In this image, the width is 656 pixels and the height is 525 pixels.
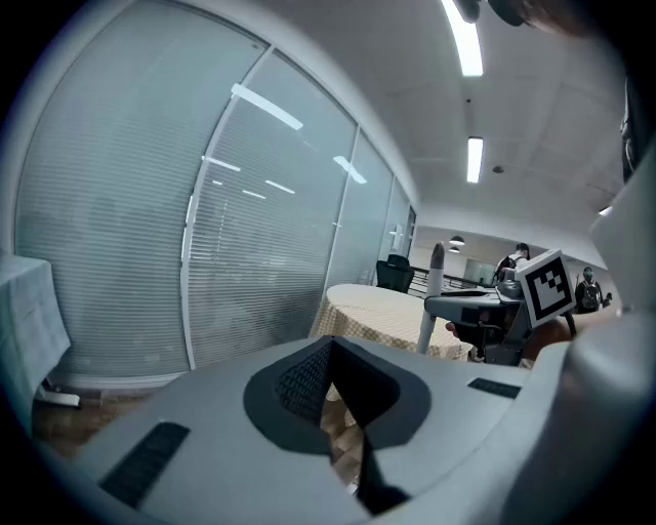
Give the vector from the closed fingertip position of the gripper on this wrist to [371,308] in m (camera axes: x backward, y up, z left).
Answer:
(-0.761, -0.231, -0.237)

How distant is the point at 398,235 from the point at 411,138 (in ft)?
6.031

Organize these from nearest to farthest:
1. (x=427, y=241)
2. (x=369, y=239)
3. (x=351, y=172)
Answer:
(x=351, y=172), (x=369, y=239), (x=427, y=241)

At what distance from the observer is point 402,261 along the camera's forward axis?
182.8cm

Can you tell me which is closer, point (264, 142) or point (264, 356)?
point (264, 356)

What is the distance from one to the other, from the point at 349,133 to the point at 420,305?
1.701 metres

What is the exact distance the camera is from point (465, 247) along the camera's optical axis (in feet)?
13.040

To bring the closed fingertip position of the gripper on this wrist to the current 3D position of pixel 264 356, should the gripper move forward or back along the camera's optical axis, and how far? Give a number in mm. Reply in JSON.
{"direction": "back", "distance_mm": 36}

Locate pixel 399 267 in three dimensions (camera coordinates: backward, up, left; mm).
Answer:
(-1789, -90, -844)

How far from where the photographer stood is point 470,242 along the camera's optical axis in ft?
12.181

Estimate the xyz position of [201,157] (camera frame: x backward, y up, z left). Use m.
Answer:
(-0.571, 0.526, 0.657)

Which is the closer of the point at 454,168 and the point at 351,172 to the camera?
the point at 351,172

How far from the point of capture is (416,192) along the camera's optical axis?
133.18 inches

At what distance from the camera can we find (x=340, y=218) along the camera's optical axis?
58.80 inches

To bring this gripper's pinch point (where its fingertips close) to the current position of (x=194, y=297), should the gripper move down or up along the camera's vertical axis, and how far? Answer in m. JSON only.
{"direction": "down", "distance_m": 0.161}

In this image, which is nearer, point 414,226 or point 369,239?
point 369,239

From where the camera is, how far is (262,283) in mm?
1023

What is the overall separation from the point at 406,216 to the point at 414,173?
3.508 feet

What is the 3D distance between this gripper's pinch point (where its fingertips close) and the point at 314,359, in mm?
34

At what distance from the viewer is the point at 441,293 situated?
0.669 feet

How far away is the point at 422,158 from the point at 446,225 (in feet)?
6.483

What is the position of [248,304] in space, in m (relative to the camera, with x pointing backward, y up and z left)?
(-0.965, -0.302, 0.552)

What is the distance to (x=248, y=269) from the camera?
924 millimetres

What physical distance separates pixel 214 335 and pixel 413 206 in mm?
4174

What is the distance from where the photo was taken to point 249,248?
902 millimetres

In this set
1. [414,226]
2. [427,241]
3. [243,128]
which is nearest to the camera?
[243,128]

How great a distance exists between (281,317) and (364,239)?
4.352 ft
